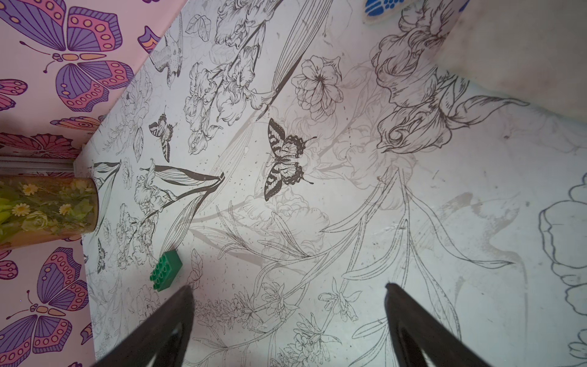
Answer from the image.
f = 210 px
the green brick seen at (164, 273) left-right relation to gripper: left
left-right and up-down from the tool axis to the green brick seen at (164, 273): 21 centimetres to the left, then 19 centimetres down
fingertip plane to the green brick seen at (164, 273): 17 centimetres
